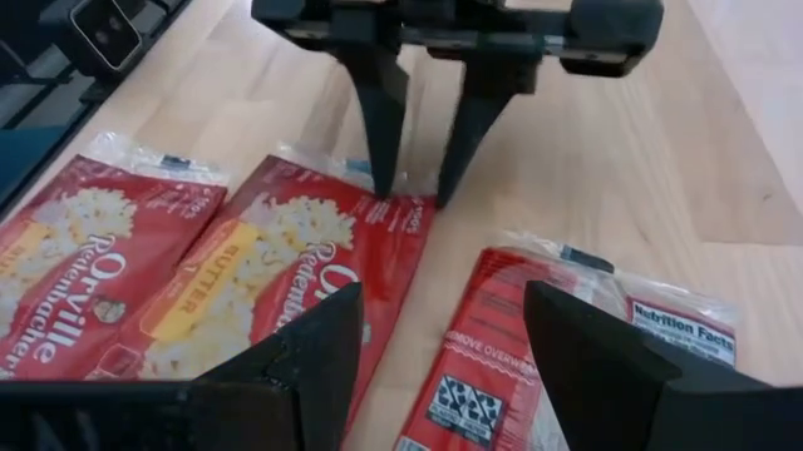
What is the remaining forward travel for the fingers to reach the popcorn bag @ column 483, row 406?
12 millimetres or so.
What's the distance from my viewpoint to the label-side bag @ column 95, row 242?
193 millimetres or so.
How far across, left or right, is the label-side bag @ column 95, row 242 from the jaws?
About 158 millimetres left.
Please give the horizontal and the vertical move that line up the jaws with the popcorn bag @ column 483, row 406.
I'd say 17 millimetres right and 49 millimetres down.
